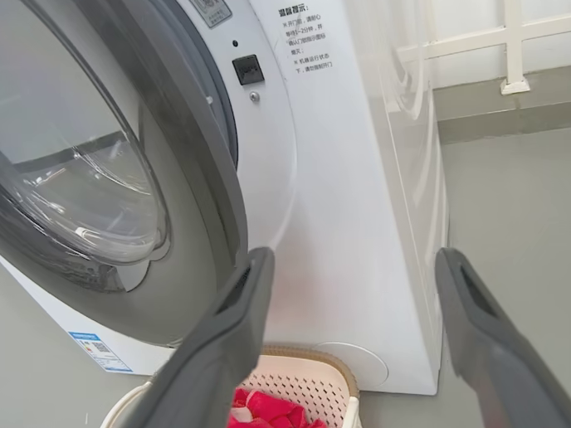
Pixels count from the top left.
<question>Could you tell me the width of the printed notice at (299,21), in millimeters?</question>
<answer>33 millimeters</answer>
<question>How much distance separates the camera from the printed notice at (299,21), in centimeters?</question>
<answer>30.1 centimeters</answer>
